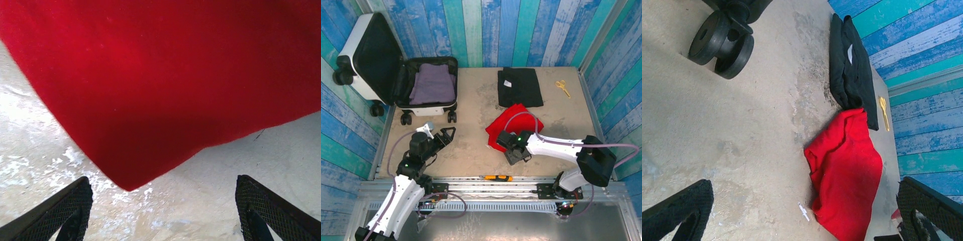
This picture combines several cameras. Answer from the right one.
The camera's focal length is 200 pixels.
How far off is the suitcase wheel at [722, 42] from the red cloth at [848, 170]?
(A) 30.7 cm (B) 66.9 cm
A
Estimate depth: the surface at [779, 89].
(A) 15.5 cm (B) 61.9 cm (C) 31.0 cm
C
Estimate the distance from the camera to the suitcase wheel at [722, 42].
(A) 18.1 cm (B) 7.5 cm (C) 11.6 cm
A
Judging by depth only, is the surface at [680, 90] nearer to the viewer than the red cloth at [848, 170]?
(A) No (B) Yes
B
